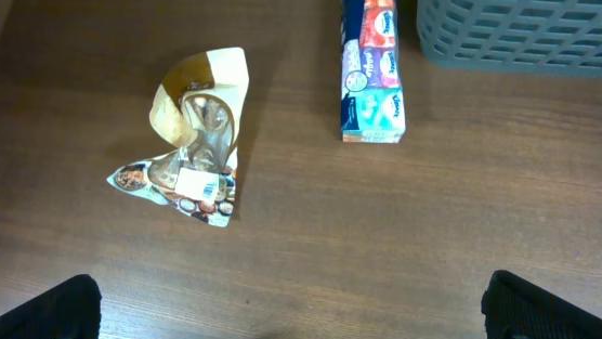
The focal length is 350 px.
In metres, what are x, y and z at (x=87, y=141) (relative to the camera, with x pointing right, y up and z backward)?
(-0.297, 0.039, -0.492)

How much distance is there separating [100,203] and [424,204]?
0.42m

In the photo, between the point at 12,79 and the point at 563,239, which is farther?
the point at 12,79

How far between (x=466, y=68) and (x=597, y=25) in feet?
0.48

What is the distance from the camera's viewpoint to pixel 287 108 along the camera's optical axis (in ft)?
1.55

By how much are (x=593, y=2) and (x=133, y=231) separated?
0.54 m

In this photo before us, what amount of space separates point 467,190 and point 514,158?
2.85 inches

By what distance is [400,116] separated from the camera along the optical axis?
39.7cm

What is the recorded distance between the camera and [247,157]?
46.2cm

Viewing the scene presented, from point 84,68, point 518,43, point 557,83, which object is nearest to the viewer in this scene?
point 518,43

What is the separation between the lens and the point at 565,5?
0.995ft

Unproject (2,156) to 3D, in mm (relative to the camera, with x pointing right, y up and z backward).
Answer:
(-421, 18, -501)

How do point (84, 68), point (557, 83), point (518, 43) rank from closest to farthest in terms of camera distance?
point (518, 43), point (557, 83), point (84, 68)

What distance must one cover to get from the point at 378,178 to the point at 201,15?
1.155ft

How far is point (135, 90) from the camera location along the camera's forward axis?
1.653 ft

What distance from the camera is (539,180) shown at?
41.7 centimetres

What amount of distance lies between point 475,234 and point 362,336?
0.18m

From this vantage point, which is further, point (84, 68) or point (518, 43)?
point (84, 68)

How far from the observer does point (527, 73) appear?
449mm

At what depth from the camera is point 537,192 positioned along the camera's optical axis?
414 mm

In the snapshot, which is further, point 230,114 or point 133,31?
point 133,31

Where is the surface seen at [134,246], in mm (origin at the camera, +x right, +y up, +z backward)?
(-211, -98, -450)

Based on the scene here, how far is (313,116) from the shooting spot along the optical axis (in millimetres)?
466
